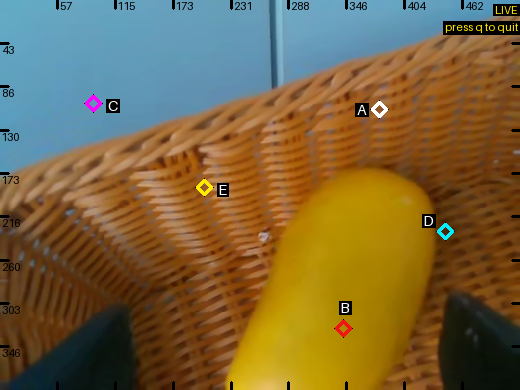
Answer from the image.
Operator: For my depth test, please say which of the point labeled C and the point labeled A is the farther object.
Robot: the point labeled C
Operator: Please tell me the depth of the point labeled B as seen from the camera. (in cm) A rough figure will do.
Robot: 18 cm
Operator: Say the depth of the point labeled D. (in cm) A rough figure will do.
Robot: 25 cm
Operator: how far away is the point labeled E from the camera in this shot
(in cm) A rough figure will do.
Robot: 21 cm
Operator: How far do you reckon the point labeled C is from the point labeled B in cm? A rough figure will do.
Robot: 20 cm
